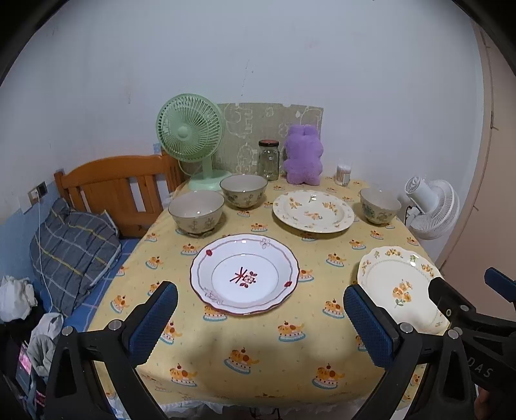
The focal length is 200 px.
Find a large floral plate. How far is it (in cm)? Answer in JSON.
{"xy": [246, 273], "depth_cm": 34.2}
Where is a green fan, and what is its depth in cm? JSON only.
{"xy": [189, 123], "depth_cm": 46.7}
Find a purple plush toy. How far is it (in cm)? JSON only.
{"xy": [303, 166], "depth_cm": 64.6}
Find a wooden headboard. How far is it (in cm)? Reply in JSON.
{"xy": [103, 180], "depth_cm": 75.7}
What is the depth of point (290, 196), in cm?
54.1
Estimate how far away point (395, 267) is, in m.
0.331
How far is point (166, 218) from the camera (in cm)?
49.3
